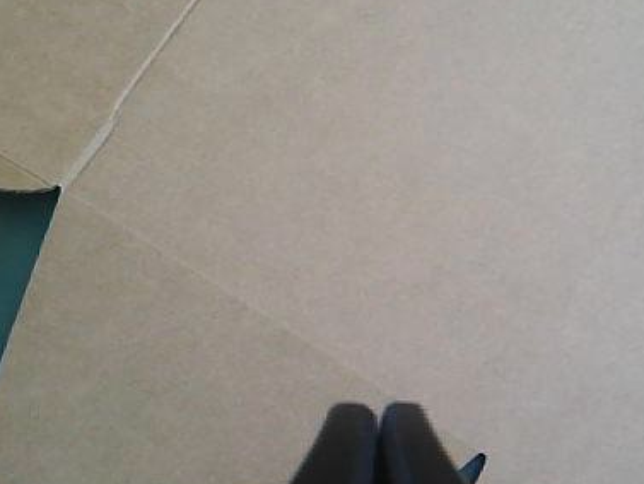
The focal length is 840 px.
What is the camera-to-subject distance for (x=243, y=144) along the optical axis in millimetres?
319

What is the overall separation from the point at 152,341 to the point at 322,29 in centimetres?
13.4

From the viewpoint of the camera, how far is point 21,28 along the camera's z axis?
34.1cm

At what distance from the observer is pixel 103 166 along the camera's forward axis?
1.059 ft

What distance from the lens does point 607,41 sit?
31.4cm

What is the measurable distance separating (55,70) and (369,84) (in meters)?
0.122

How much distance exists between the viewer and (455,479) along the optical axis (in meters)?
0.095

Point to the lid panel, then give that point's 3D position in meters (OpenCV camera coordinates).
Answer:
[508,129], at (0.069, -0.042, 0.310)

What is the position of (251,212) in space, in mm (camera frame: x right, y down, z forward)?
(-26, -11, 312)

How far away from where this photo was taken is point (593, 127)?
12.09 inches

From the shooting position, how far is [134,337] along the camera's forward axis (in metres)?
0.306

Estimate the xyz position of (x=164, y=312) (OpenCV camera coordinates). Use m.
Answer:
(-0.056, 0.025, 0.307)

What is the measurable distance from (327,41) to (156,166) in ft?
0.265

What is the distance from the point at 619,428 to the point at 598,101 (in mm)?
118

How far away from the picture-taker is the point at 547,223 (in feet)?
0.985
